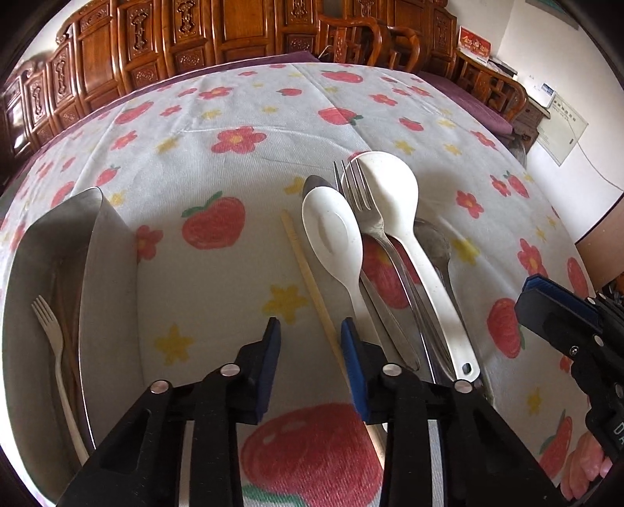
whats closer to the camera the small white spoon at 335,238 or the flowered tablecloth at 218,156
A) the small white spoon B) the flowered tablecloth
A)
Identify whichever of the metal tray at 105,281 and the wooden chopstick at 308,273 lies farther from the camera.
A) the wooden chopstick B) the metal tray
A)
How much more distant from the viewpoint is the metal fork at 363,207 than point 324,429?
A) 62 millimetres B) 115 millimetres
A)
What's the depth of point 195,192 in this frame?
A) 175 millimetres B) 114 millimetres
A)
